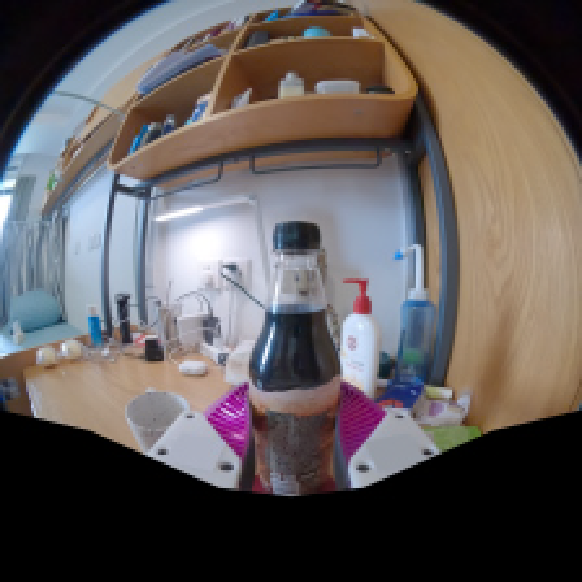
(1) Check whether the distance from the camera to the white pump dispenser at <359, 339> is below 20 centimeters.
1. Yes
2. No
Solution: 2. No
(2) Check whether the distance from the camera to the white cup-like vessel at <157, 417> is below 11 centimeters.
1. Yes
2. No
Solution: 2. No
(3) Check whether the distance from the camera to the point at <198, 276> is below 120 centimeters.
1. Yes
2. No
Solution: 1. Yes
